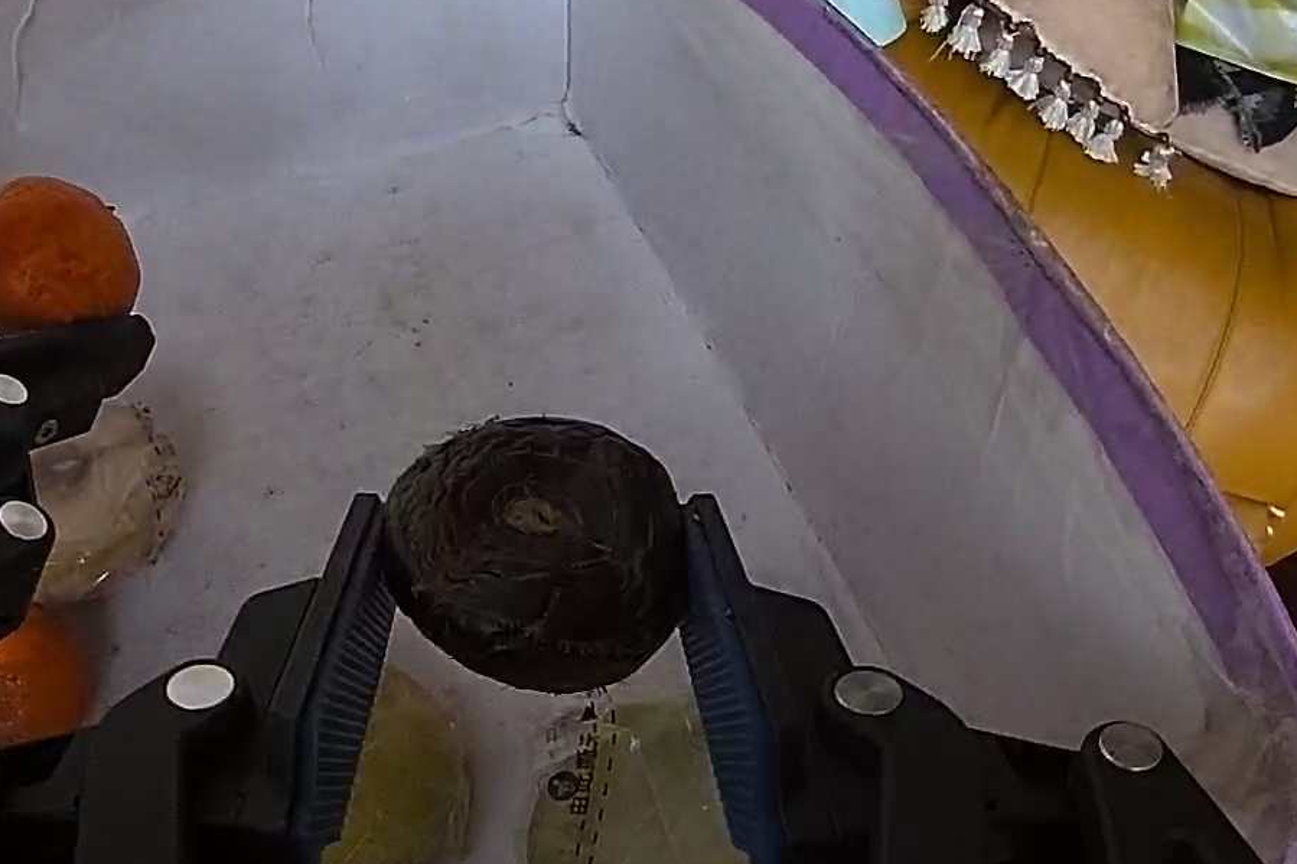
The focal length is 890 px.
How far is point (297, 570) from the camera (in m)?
0.218
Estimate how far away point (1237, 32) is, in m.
0.611
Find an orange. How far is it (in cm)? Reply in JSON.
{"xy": [41, 248], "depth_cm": 14.2}
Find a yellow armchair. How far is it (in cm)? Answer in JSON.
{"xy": [1219, 293], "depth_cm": 59.6}
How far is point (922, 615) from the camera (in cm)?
18.2
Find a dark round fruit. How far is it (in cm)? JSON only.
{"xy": [538, 541], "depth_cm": 10.8}
